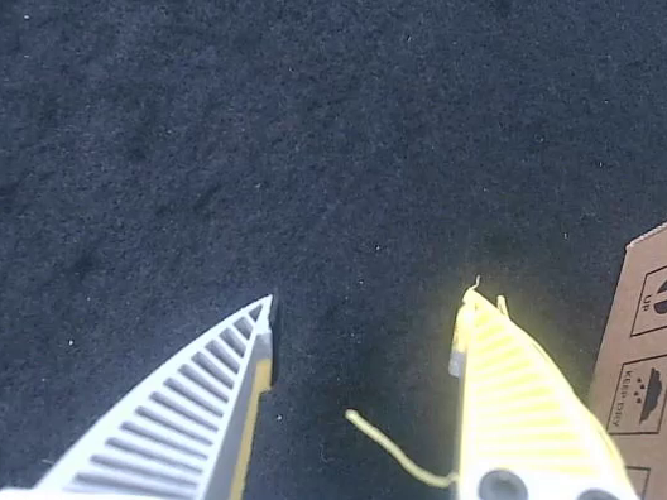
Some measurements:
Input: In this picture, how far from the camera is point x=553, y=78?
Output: Estimated at 0.21 metres.
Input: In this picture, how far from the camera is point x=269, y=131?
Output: Estimated at 0.19 metres.
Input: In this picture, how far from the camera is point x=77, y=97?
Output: Estimated at 0.18 metres.
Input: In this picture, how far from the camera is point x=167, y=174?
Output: Estimated at 0.18 metres.
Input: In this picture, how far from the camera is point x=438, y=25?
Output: Estimated at 0.21 metres.
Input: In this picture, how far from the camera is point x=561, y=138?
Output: Estimated at 0.21 metres.
